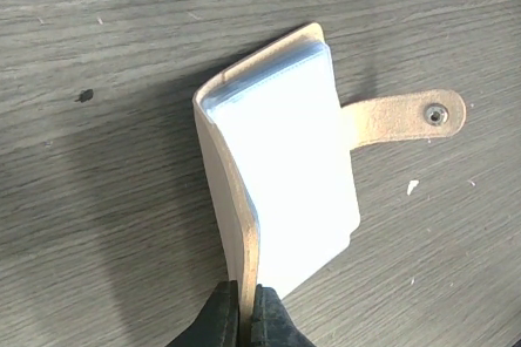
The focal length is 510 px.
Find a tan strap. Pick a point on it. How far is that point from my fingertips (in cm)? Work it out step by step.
Where the fingertips would meet: pixel (240, 293), depth ≈ 14.9 cm
Tan strap: pixel (391, 118), depth ≈ 23.6 cm
Forward = object depth - fingertip depth = 23.6 - 14.9 = 8.7 cm
Right of the fingertips ≈ 6.9 cm
Down from the fingertips ≈ -7.1 cm
Straight-line distance = √(forward² + right² + down²) = √(8.7² + 6.9² + (-7.1)²) = 13.2 cm
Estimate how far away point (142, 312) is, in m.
0.199
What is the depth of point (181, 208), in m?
0.197
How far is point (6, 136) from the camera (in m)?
0.152
